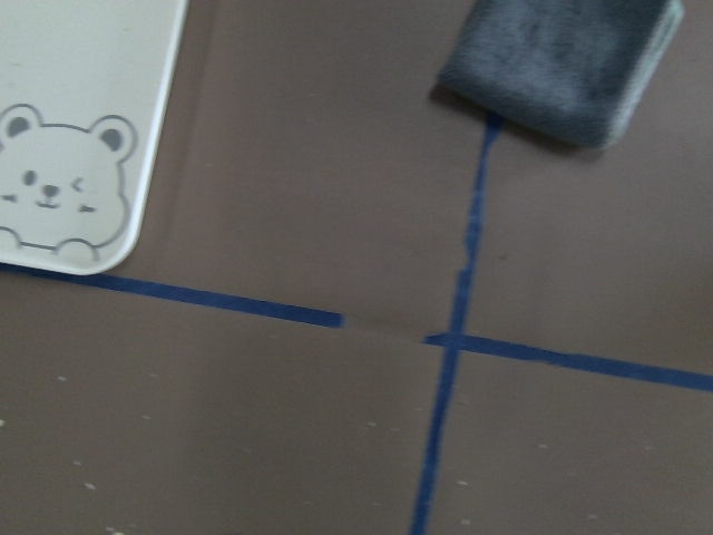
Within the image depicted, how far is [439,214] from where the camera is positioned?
336 millimetres

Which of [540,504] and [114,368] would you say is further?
[114,368]

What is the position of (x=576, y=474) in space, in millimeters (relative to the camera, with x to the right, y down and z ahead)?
(134, 128, 316)

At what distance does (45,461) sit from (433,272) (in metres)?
0.29

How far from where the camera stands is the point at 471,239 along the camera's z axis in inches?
13.10

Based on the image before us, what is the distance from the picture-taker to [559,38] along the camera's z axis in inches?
12.87

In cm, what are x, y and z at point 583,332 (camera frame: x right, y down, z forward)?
(14.1, 4.2, 32.2)

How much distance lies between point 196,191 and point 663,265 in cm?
30.7

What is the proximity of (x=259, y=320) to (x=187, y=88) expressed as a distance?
17.0 centimetres

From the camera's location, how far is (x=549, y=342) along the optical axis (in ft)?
1.06

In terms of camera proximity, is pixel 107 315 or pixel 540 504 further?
pixel 107 315

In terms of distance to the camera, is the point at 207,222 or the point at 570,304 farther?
the point at 207,222

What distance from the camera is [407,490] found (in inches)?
12.72

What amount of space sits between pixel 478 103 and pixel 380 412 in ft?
0.69

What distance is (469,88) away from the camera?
1.094ft

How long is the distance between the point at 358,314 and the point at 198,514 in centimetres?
16.5

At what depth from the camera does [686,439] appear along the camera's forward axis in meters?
0.31

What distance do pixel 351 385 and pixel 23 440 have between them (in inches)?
8.91

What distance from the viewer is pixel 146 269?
35.1 centimetres

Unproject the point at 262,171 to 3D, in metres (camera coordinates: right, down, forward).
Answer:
(-0.065, -0.064, 0.350)

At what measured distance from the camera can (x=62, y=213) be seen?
0.35 m
